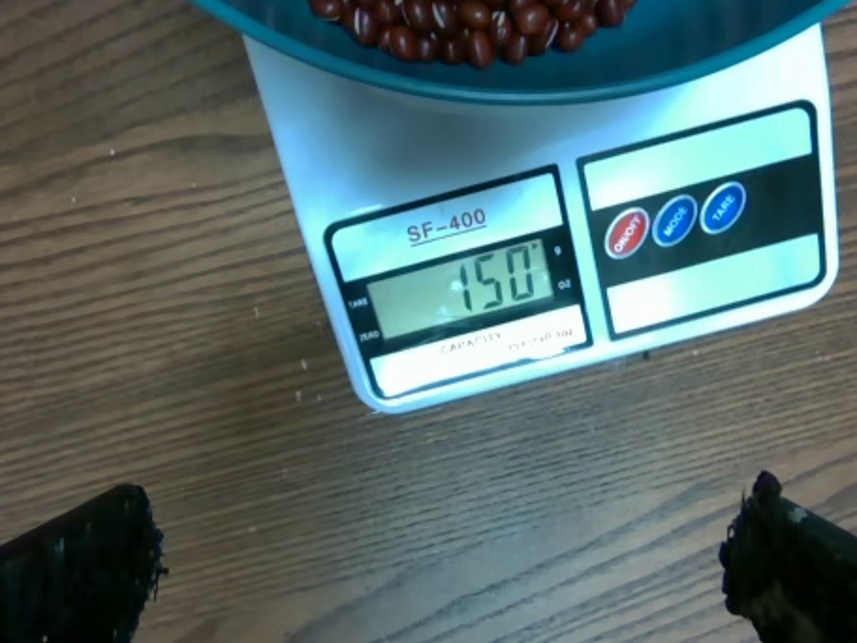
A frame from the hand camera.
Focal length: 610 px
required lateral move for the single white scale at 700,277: Right
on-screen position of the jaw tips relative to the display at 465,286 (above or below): Below
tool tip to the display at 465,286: 9.3 centimeters
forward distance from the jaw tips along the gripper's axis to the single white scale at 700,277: 9.8 centimeters
